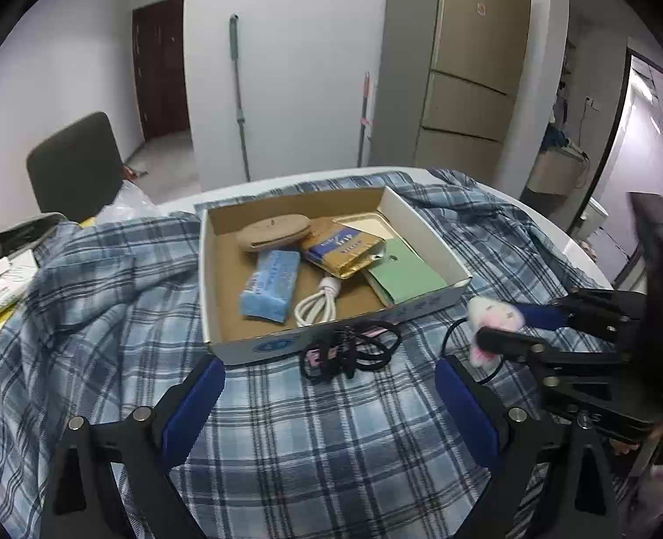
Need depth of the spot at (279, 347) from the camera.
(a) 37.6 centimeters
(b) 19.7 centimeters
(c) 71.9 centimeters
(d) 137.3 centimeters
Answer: b
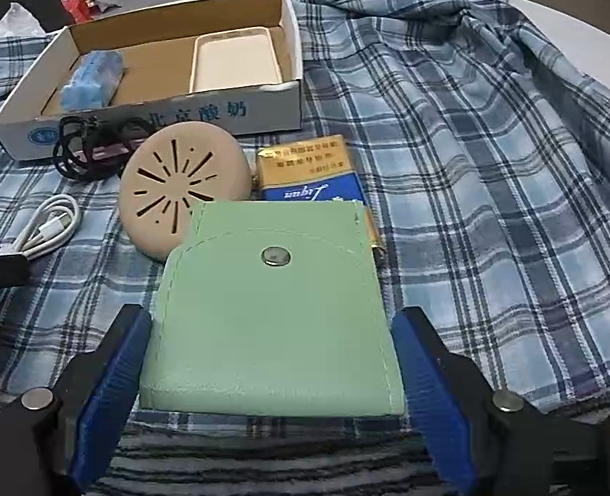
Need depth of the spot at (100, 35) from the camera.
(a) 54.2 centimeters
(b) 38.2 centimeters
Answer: b
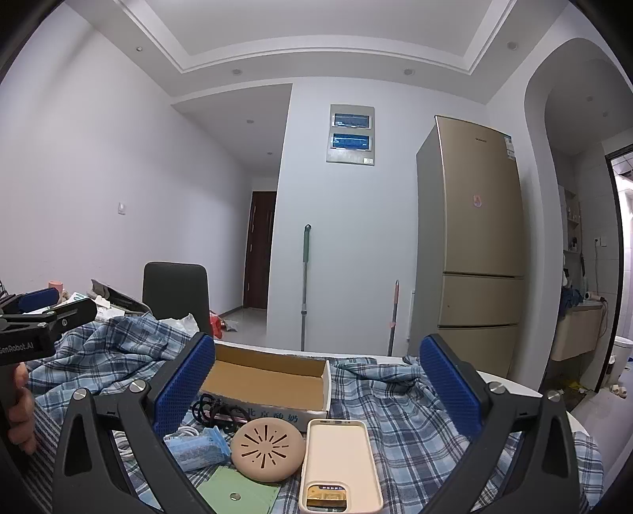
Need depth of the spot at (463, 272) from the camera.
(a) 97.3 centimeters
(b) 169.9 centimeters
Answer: a
